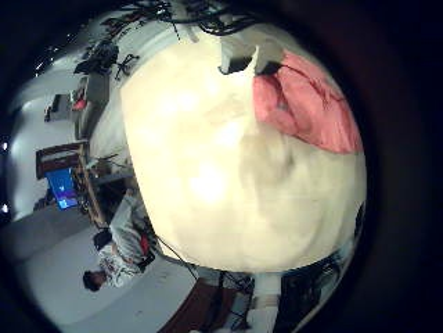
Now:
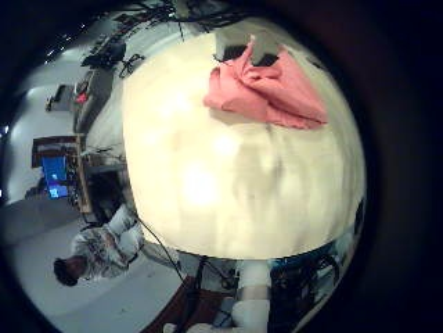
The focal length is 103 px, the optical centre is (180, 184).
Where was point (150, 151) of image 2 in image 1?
[163, 176]
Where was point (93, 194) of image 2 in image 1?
[103, 204]
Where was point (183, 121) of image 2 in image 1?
[200, 145]
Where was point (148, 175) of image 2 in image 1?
[164, 200]
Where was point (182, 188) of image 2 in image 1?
[202, 215]
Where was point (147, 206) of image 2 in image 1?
[164, 227]
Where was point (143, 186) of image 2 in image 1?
[159, 209]
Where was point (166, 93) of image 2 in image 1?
[176, 107]
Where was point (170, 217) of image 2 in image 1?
[190, 239]
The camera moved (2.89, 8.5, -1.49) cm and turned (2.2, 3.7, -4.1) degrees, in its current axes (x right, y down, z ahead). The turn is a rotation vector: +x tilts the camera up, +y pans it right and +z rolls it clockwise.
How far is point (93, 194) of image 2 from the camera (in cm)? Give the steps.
Same point in image 1: (103, 204)
Lens distortion: too large to triangulate
Estimated depth ≈ 147.8 cm
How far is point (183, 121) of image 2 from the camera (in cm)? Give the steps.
Same point in image 1: (200, 145)
Lens distortion: too large to triangulate
Estimated depth ≈ 23.6 cm
